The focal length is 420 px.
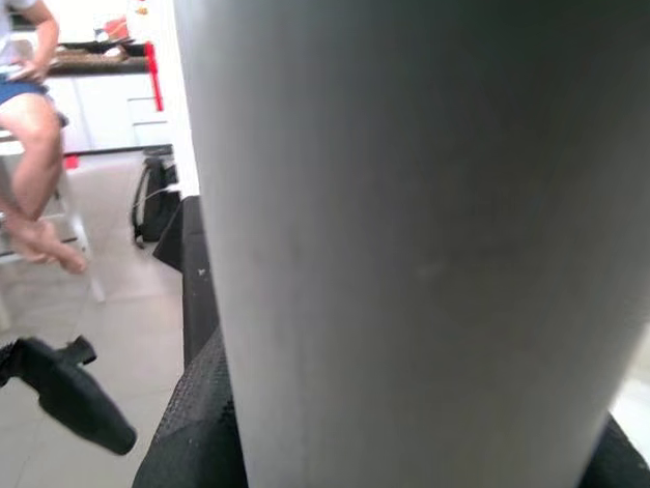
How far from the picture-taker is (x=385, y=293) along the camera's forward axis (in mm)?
52

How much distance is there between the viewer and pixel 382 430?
6.1cm

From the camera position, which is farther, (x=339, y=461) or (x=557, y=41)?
(x=339, y=461)

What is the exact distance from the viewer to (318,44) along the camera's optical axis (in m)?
0.045

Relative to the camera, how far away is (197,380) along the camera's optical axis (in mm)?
70

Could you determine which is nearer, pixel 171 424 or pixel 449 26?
pixel 449 26

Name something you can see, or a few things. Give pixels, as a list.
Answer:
- seated person (24, 120)

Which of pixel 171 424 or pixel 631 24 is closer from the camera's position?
pixel 631 24

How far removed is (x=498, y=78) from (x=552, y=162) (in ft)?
0.037

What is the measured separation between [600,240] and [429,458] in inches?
1.52

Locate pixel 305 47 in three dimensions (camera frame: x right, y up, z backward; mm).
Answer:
(-2, 22, -46)

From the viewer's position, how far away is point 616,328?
0.057 metres

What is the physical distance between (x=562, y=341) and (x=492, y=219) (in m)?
0.020

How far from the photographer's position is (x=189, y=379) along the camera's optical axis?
0.072m

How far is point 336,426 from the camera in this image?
0.202 feet

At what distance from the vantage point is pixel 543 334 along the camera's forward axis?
0.177ft

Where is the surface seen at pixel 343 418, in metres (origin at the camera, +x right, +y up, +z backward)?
(0.003, -0.025, -0.061)

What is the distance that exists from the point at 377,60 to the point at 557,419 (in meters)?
0.055
